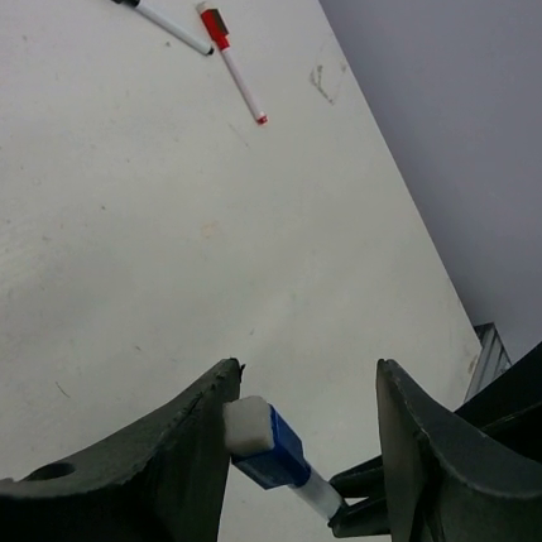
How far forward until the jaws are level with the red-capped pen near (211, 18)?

About 37.3 centimeters.

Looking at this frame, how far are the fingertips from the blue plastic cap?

About 3.5 centimeters.

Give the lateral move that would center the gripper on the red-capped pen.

Left by 10.2 centimeters.

